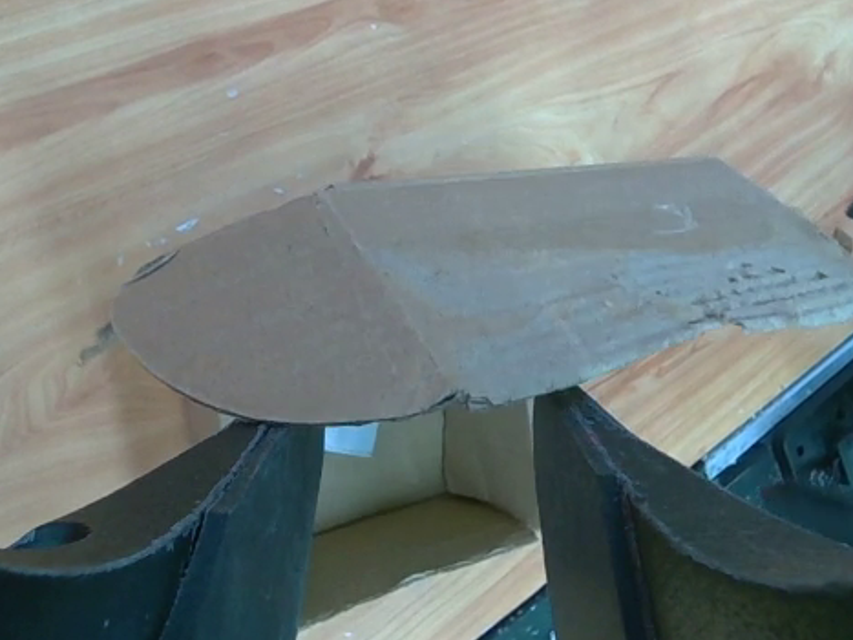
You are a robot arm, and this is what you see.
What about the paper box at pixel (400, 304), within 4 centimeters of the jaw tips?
yep
